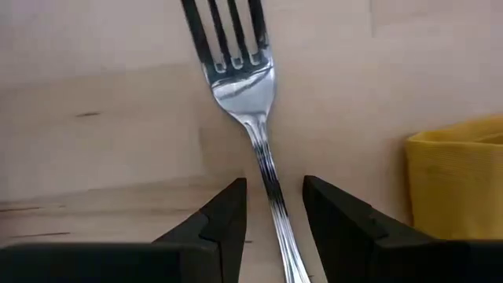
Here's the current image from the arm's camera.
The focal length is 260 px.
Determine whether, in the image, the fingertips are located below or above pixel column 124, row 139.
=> below
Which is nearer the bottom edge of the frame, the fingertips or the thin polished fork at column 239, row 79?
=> the fingertips
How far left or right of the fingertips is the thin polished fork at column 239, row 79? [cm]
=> 1.6 cm left
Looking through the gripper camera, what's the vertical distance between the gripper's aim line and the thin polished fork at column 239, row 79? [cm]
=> 4.4 cm up
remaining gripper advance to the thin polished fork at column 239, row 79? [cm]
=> 1.3 cm
